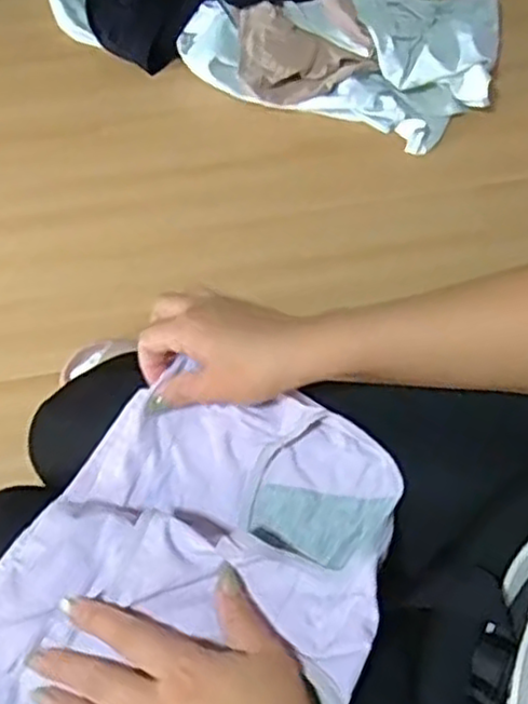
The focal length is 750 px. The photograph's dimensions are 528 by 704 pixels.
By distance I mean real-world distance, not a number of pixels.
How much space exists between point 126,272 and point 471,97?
2.072 ft

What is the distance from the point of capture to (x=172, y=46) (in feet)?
3.998

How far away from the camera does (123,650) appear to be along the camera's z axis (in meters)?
0.468

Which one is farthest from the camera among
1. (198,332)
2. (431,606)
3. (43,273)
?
(43,273)

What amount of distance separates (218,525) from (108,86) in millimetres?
958

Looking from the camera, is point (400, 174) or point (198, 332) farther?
point (400, 174)

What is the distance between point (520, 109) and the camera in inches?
48.11

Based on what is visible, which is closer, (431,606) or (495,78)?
(431,606)

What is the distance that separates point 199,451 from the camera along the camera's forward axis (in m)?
0.536

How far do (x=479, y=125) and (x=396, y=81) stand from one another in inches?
6.34

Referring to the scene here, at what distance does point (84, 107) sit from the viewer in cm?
126.2

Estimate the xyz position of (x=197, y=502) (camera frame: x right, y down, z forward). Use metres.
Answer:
(-0.045, 0.101, 0.536)

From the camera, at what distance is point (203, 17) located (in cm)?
119.3

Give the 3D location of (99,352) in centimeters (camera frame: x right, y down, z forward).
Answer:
(-22.9, -0.2, 106.9)

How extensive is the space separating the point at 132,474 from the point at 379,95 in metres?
0.868

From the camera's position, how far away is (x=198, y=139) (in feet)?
3.986

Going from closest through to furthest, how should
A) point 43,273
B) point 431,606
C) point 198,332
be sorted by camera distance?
point 431,606 < point 198,332 < point 43,273

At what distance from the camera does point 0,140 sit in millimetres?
1262

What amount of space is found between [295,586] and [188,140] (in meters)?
0.884

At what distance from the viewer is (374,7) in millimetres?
1189

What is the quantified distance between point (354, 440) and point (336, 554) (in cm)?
7.2

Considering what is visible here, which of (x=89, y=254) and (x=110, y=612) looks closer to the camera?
(x=110, y=612)

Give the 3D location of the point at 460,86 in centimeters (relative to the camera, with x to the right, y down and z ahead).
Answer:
(32.4, -43.5, 117.8)
